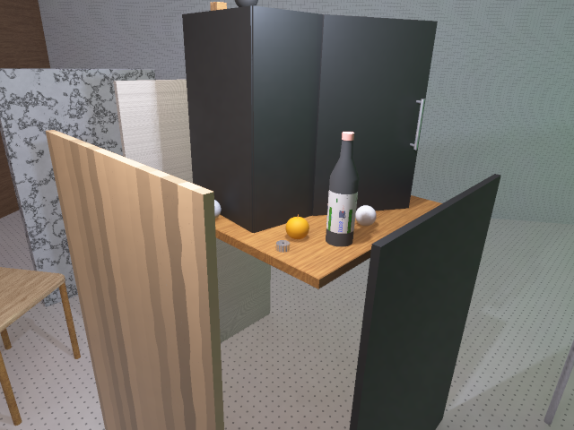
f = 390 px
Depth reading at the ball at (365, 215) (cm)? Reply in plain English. It's about 116.4 cm away.
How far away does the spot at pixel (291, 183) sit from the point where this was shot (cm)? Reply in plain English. About 116.6 cm.
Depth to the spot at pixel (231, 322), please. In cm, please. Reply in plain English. 208.8 cm.
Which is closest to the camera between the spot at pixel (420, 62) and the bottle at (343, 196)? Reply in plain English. The bottle at (343, 196) is nearer the lens.
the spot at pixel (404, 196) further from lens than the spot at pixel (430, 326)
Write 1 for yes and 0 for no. 1
